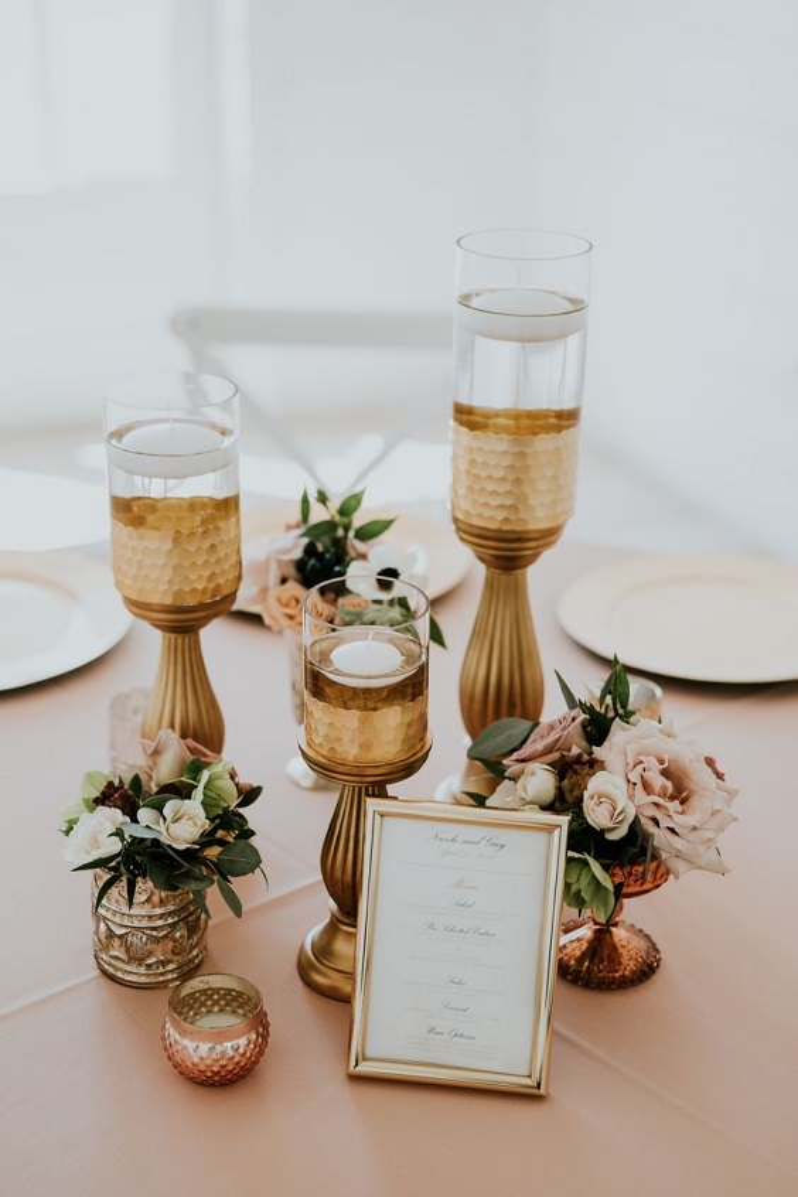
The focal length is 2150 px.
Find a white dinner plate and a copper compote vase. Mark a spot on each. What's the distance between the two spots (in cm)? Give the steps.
White dinner plate: pixel (402, 534), depth: about 213.6 cm
Copper compote vase: pixel (613, 937), depth: about 144.4 cm
Difference in the image plane: about 32.4 cm
Depth difference = 213.6 - 144.4 = 69.2 cm
Distance = sqrt(difference in the image plane^2 + depth difference^2) = sqrt(32.4^2 + 69.2^2) = 76.4 cm
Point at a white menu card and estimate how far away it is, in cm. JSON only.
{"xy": [457, 944], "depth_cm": 134.8}
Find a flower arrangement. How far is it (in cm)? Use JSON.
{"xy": [611, 791], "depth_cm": 135.8}
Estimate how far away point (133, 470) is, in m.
1.514
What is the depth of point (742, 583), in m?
2.052
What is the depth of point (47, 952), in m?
1.453
